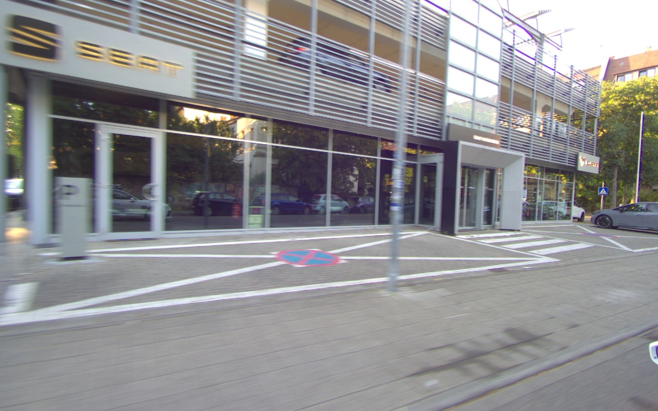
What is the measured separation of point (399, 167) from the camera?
538cm

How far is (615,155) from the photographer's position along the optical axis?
23.9m

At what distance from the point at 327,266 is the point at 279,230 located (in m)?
3.68

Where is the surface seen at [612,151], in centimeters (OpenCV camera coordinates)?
(1970, -359, 2371)

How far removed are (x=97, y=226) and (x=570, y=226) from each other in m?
19.4

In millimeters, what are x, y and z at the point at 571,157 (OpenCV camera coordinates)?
(15499, -2948, 21741)

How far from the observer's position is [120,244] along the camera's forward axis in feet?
23.5

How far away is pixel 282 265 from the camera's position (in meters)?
6.39

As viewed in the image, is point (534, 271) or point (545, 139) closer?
point (534, 271)

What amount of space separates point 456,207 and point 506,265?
5593mm

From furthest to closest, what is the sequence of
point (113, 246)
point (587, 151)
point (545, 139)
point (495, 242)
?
point (587, 151) → point (545, 139) → point (495, 242) → point (113, 246)

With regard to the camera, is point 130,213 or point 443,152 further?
point 443,152

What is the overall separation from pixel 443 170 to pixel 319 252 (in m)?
6.20

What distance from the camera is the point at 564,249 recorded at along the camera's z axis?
10.00 meters

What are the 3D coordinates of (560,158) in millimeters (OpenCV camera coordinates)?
(12805, -2500, 18894)

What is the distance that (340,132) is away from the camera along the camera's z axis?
12.1 m

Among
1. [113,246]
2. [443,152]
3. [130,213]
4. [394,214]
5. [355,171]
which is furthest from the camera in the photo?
[355,171]

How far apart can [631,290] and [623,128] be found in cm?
2412

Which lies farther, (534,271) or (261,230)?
(261,230)

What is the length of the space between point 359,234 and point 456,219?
4.95 m

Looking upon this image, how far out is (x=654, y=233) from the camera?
53.3 ft

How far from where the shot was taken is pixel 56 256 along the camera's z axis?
5825 mm

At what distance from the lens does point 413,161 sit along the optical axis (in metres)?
13.3
